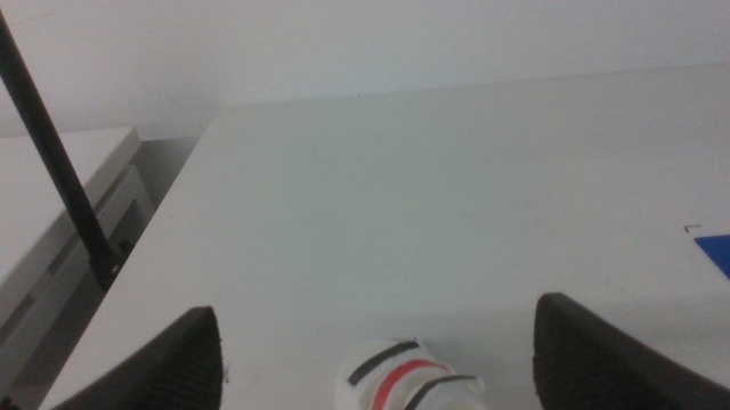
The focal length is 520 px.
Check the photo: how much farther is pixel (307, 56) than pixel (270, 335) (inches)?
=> 11.2 inches
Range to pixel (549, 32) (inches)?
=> 23.1 inches
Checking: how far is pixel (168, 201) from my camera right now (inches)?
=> 18.8 inches
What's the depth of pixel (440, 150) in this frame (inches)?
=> 19.9 inches
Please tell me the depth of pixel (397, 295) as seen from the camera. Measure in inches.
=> 13.5 inches
